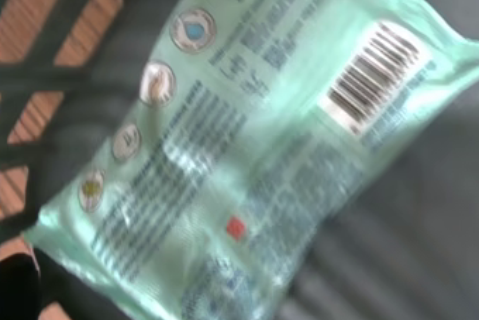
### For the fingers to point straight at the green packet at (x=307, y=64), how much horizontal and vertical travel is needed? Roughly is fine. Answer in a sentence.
The move is 9 mm to the right and 33 mm up.

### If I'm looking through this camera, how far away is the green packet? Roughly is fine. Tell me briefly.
120 mm from the camera.

